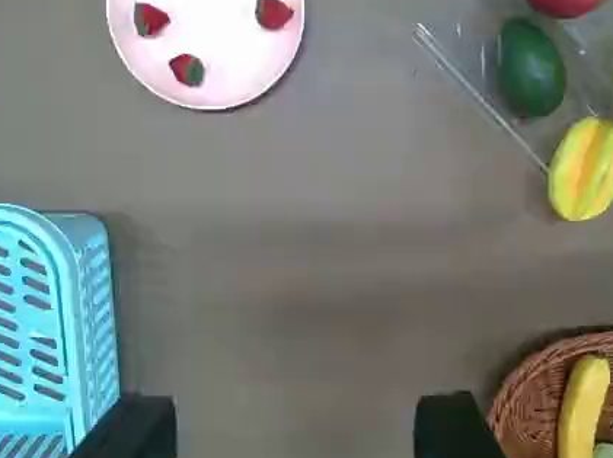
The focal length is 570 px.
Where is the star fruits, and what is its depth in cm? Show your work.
Pixel: (587, 169)
Edge pixels: (565, 220), (609, 121)
Size in pixels = √((609 - 565)² + (220 - 121)²) = 108 px
Actual size ≈ 10.4 cm
Depth = focal length × actual size / size in pixels = 570 × 10.4 / 108 = 54.9 cm
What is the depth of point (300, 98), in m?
0.60
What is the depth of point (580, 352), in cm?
60.8
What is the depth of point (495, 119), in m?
0.61
